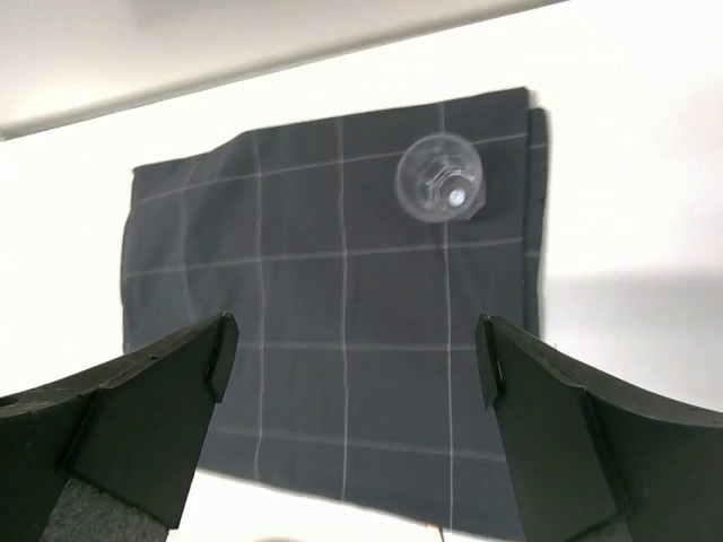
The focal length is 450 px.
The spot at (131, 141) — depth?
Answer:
54 centimetres.
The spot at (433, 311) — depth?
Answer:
38 centimetres.
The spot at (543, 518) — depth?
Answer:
10 centimetres.
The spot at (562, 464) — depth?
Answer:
9 centimetres.
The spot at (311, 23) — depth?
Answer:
40 centimetres.
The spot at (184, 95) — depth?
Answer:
51 centimetres.
